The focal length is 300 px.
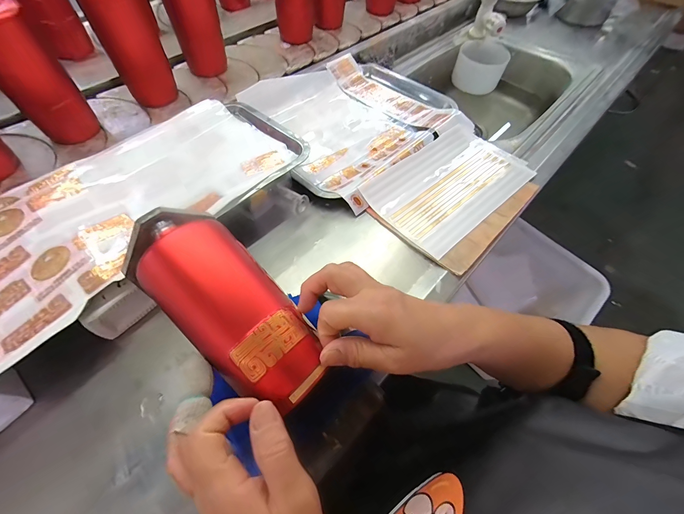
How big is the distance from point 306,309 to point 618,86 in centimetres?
78.1

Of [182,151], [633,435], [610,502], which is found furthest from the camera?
[182,151]

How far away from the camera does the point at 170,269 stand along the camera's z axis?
0.241 m

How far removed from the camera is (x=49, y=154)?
46.2 centimetres

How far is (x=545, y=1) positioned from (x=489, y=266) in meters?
0.750

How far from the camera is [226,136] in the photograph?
451mm

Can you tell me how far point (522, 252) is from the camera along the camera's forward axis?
97.0cm

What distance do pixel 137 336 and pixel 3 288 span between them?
13.4cm

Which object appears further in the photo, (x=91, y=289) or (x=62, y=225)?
(x=62, y=225)

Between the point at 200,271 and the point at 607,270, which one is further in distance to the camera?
the point at 607,270

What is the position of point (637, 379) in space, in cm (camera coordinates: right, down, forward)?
(24.1, 10.0, 24.2)

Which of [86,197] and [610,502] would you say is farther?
[86,197]

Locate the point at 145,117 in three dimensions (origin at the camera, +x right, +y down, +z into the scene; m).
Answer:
(-0.342, -0.243, 0.515)

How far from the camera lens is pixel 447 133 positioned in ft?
1.680

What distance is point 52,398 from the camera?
1.012ft

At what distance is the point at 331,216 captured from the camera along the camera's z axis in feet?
1.440

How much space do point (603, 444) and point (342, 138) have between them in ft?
1.655

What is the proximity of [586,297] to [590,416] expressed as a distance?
942 millimetres

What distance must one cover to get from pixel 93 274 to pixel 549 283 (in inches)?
45.24

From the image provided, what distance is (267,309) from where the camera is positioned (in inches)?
9.72

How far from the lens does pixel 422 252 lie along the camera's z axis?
40.1cm

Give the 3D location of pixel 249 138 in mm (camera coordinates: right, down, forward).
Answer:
(-140, -180, 449)

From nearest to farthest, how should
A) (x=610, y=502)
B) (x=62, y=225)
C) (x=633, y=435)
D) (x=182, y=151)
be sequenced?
(x=610, y=502) → (x=633, y=435) → (x=62, y=225) → (x=182, y=151)
